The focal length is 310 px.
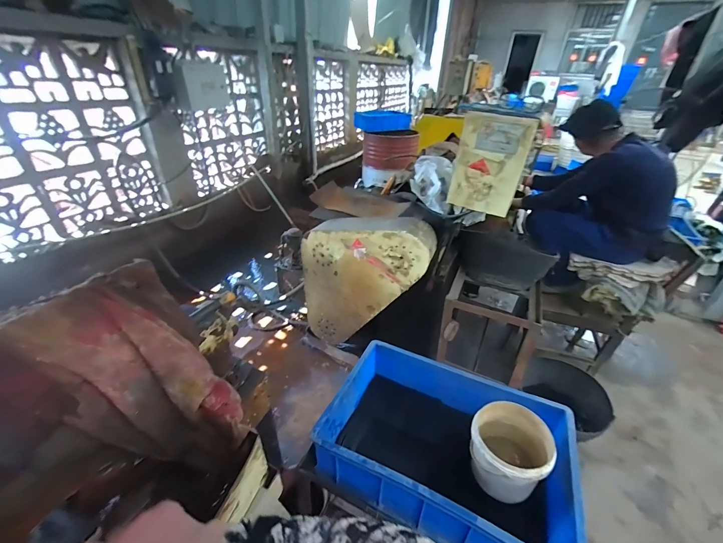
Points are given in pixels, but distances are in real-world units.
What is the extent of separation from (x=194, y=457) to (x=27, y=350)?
15.66 inches

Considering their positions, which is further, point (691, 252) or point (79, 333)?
point (691, 252)

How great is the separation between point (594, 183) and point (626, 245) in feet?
1.061

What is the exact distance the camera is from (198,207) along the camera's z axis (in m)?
2.612

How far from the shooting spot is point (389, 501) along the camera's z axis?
0.652 metres

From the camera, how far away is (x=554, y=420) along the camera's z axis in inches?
29.37

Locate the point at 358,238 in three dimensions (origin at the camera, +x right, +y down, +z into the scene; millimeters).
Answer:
(-13, -137, 1294)

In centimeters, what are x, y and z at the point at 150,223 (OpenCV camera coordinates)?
(-151.6, -34.4, 225.7)

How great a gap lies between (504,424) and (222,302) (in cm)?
72.6

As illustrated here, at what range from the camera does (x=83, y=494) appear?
19.99 inches

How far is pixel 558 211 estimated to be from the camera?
1561mm

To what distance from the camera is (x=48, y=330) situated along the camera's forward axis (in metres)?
0.500

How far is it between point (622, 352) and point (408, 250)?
1764 mm

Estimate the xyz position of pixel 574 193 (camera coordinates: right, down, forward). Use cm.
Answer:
(101.4, -37.1, 149.5)

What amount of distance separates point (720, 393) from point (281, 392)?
7.507ft

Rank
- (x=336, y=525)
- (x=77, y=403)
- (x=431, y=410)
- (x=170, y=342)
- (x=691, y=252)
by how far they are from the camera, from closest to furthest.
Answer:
(x=336, y=525), (x=77, y=403), (x=170, y=342), (x=431, y=410), (x=691, y=252)

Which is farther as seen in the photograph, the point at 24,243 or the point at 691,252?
the point at 24,243

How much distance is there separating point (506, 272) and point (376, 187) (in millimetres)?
990

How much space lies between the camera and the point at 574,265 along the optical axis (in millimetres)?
1493

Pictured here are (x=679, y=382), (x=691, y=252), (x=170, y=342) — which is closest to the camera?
(x=170, y=342)

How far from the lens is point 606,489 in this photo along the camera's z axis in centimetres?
143.5

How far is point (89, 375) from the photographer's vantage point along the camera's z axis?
501mm

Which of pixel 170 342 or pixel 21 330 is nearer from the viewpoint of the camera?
pixel 21 330
